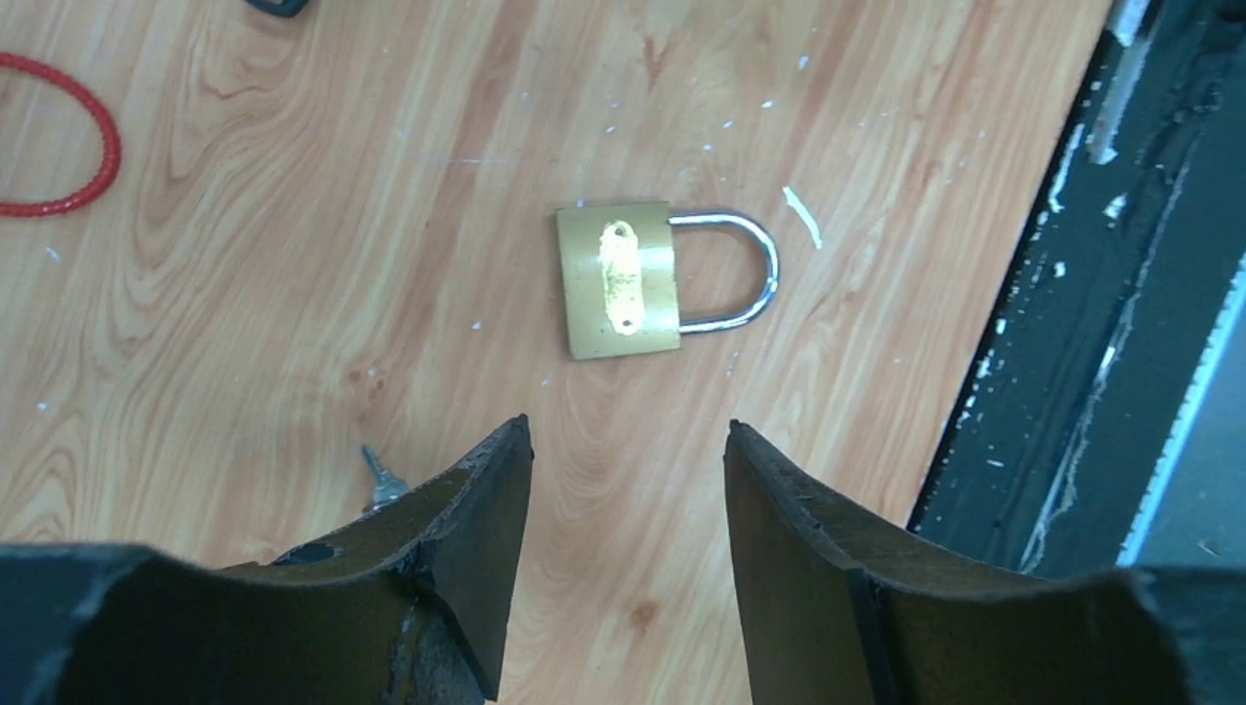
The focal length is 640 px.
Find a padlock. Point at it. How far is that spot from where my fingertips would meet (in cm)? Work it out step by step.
Where the fingertips would meet: pixel (628, 433), depth ≈ 14.9 cm
Padlock: pixel (616, 243), depth ≈ 27.7 cm
Forward = object depth − fingertip depth = 27.7 − 14.9 = 12.8 cm
Right of the fingertips ≈ -0.6 cm
Down from the fingertips ≈ -6.8 cm
Distance = √(forward² + right² + down²) = √(12.8² + (-0.6)² + (-6.8)²) = 14.5 cm
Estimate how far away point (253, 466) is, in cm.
28.1
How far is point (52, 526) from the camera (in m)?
0.272
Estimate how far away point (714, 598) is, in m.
0.317
